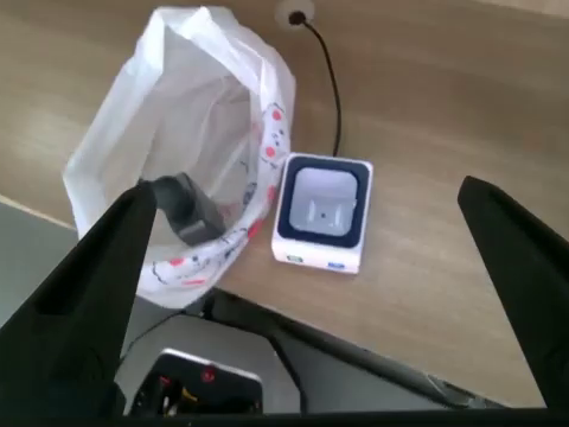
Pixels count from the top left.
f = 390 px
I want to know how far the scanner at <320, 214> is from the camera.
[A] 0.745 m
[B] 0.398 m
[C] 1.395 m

[B] 0.398 m

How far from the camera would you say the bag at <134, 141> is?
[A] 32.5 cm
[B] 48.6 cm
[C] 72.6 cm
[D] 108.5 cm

[B] 48.6 cm

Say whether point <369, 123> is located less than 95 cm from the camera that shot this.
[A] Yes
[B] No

[A] Yes

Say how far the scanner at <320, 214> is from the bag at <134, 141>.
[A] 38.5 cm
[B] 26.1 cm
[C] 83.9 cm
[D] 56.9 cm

[B] 26.1 cm

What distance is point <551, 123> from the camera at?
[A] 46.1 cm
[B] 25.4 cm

[A] 46.1 cm

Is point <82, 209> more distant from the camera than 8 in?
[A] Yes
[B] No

[A] Yes

